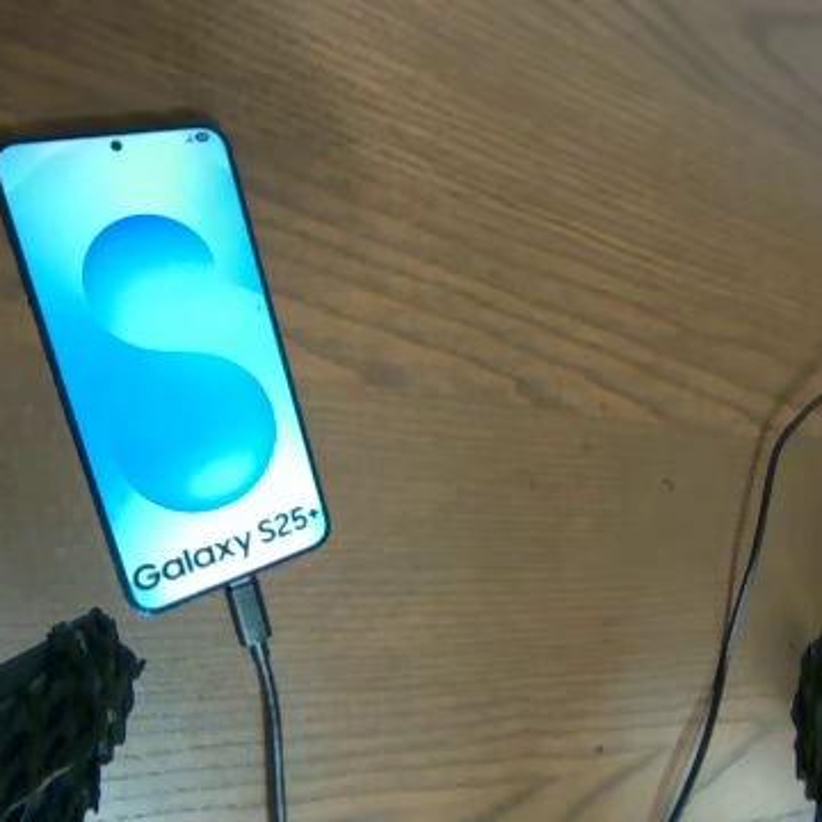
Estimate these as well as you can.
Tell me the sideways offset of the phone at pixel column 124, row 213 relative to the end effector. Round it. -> 11 centimetres to the left
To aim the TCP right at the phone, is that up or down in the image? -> up
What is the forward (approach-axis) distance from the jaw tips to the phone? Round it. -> ~17 centimetres
